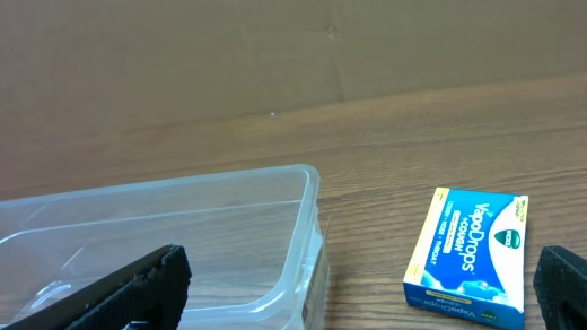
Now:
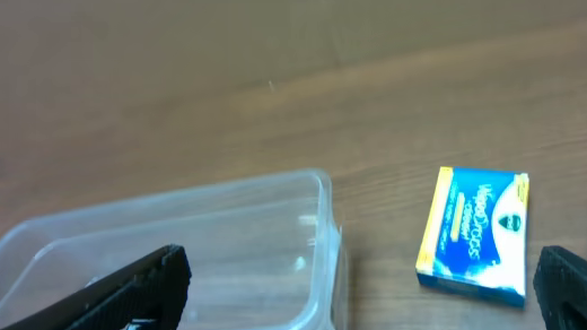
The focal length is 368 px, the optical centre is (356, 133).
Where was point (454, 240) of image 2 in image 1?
[447, 254]
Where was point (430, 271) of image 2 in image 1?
[419, 283]
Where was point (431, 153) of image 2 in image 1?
[428, 179]
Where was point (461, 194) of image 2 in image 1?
[456, 212]
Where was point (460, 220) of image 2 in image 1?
[454, 236]
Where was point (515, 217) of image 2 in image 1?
[514, 235]
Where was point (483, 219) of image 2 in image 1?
[480, 236]
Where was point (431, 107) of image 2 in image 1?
[431, 139]
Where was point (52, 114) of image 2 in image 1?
[52, 128]
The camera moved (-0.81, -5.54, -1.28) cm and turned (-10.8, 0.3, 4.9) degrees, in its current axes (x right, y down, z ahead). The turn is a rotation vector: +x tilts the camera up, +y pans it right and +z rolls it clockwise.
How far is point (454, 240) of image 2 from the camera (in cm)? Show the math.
In image 1: (447, 254)
Lens distortion: small
Corrected for the turn = (447, 254) rotated by (10.8, -0.3, -4.9) degrees = (448, 173)
Shift in y = 173 - 240 = -67 px
Pixels from centre = 173 - 133 = 40 px
Depth = (focal length · move down - pixels from centre · move ahead) / shift = (368 · (-5.54) - 40 · (-1.28)) / (-67) = (-2038.72 - (-51.2)) / (-67) = -1987.52 / (-67) = 29.7 cm
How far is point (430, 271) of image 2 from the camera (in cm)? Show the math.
In image 1: (419, 283)
Lens distortion: small
Corrected for the turn = (419, 283) rotated by (10.8, -0.3, -4.9) degrees = (423, 202)
Shift in y = 202 - 271 = -69 px
Pixels from centre = 202 - 133 = 69 px
Depth = (focal length · move down - pixels from centre · move ahead) / shift = (368 · (-5.54) - 69 · (-1.28)) / (-69) = (-2038.72 - (-88.32)) / (-69) = -1950.4 / (-69) = 28.3 cm
